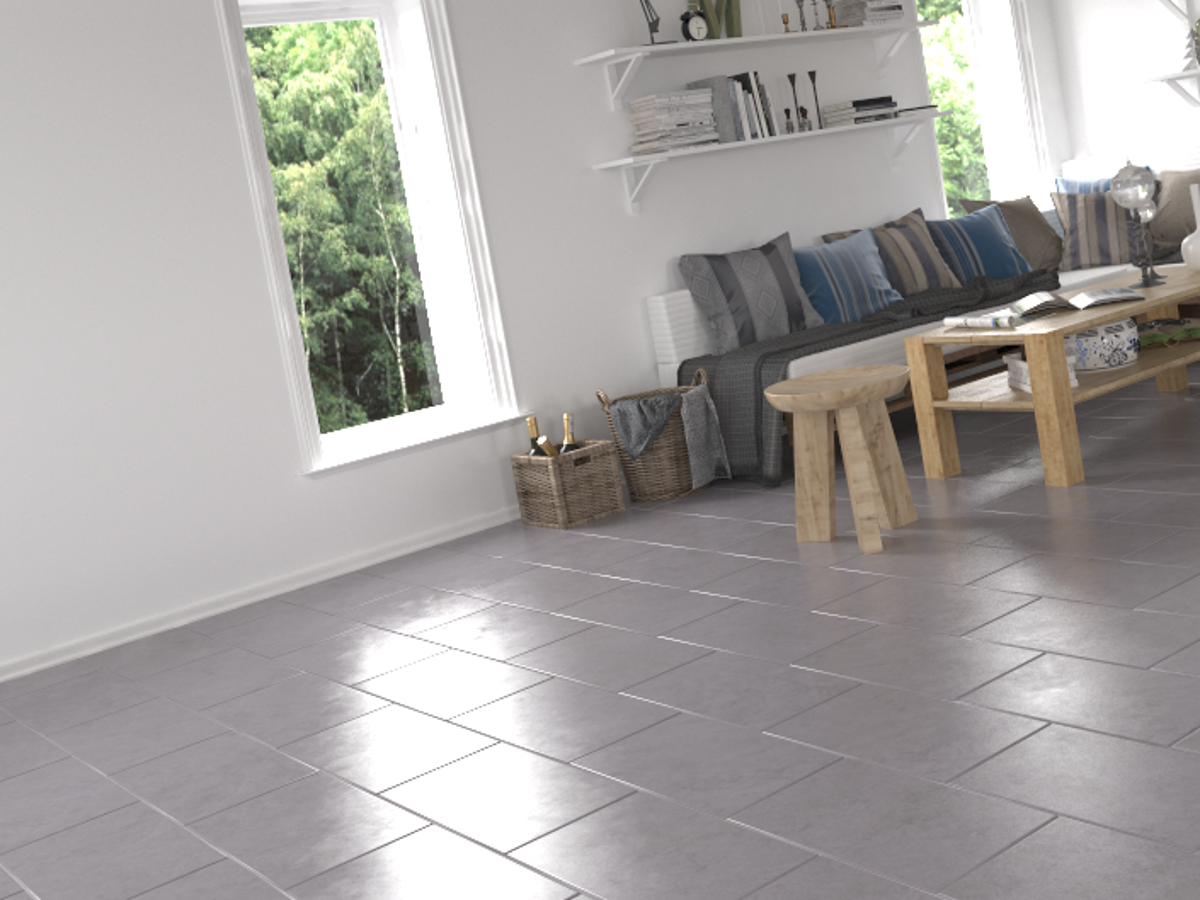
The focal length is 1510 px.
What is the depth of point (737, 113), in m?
6.127
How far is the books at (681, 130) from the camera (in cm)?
604.6
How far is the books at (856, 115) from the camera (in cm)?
664.9
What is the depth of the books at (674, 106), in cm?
603.4
